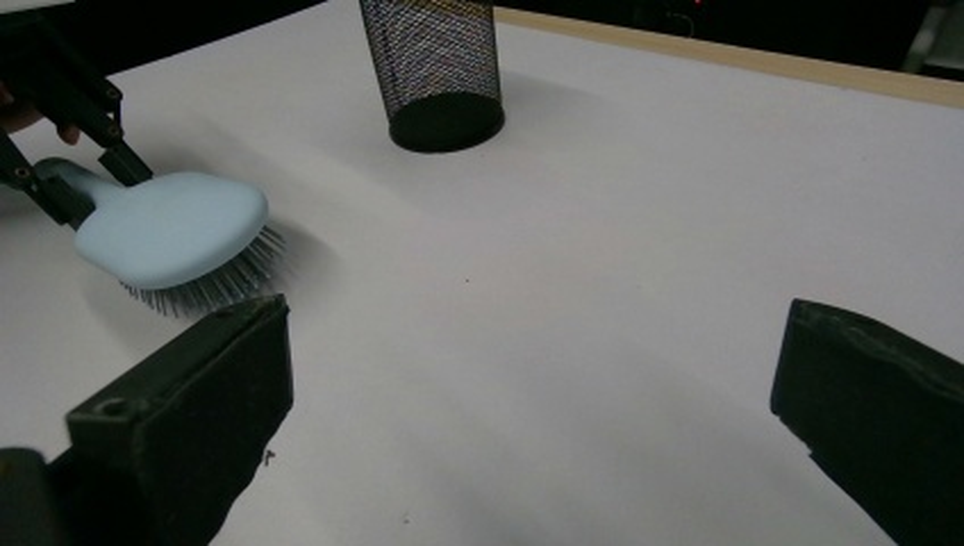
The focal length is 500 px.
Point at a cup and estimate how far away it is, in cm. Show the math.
Position in the image: (437, 69)
Edge pixels: (379, 79), (496, 67)
Apparent size = √((496 − 379)² + (79 − 67)²) = 118 px
Real size ≈ 7.5 cm
Depth = focal length × real size ÷ apparent size = 500 × 7.5 ÷ 118 = 31.8 cm
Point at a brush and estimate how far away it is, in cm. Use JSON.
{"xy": [171, 233], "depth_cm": 23.0}
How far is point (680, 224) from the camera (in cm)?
24.6
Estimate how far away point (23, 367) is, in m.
0.229
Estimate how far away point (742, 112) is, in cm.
32.0
